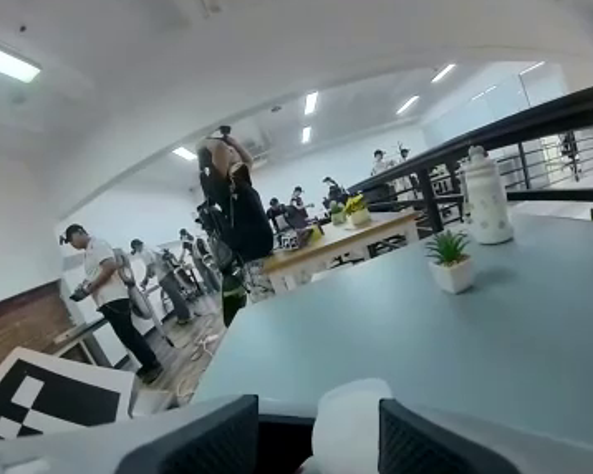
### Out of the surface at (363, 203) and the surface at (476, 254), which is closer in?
the surface at (476, 254)

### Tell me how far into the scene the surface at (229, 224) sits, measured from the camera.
4.7 feet

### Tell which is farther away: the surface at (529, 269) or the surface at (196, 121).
the surface at (196, 121)

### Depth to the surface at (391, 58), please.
8.2 feet

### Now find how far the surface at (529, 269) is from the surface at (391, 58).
10.2 feet

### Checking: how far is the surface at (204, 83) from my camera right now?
8.2 feet

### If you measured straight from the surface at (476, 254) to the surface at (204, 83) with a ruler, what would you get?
9.9 feet

